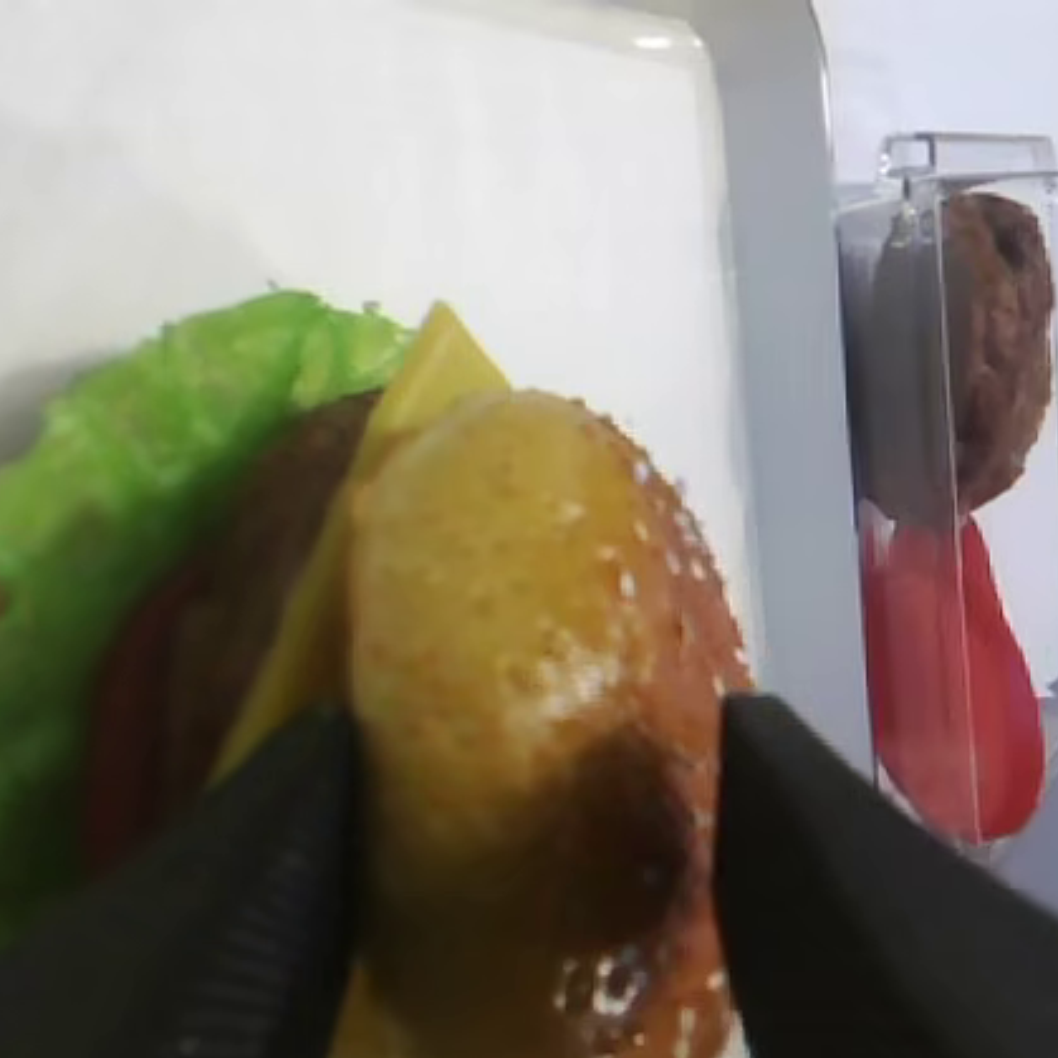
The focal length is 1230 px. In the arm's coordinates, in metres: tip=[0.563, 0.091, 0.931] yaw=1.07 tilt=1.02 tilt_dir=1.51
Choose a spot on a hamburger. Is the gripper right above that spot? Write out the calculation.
Hamburger: pixel (478, 761)
Going straight down, the gripper lands at: (539, 832)
Offset right in the image ≈ -0.018 m
Offset up in the image ≈ 0.011 m
Image right, in the arm's axes = (cos(yaw), sin(yaw)) = (cos(1.07), sin(1.07)) = (0.480, 0.877)
Image up, in the arm's axes = (-sin(yaw), cos(yaw)) = (-0.877, 0.480)
Move = offset right × image right + offset up × image up = -0.018 × (0.480, 0.877) + 0.011 × (-0.877, 0.480) = (-0.018, -0.011) m
New position = tip + move = (0.563, 0.091) + (-0.018, -0.011) = (0.545, 0.080) m
Length of the move = √((-0.018)² + (-0.011)²) = 0.021 m
Lined up (within 0.02 m)? 0.021 ≥ 0.02, so no
